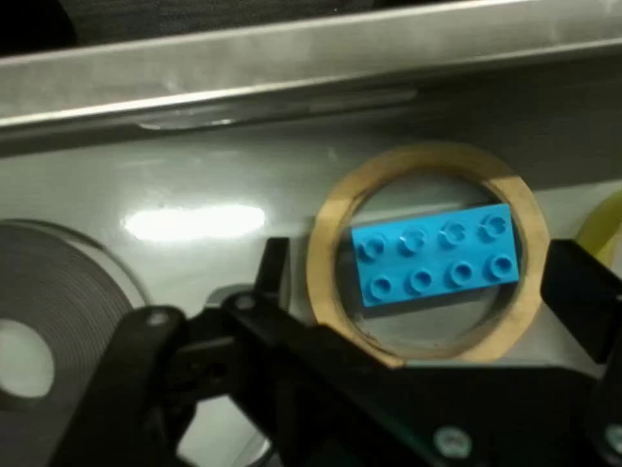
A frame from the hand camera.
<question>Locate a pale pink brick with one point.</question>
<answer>I can't spot any pale pink brick.</answer>
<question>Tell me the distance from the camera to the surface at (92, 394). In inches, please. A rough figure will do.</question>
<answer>3 inches.</answer>
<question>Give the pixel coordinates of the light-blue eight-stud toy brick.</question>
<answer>(437, 253)</answer>
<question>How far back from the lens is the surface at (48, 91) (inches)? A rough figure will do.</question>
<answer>6 inches.</answer>
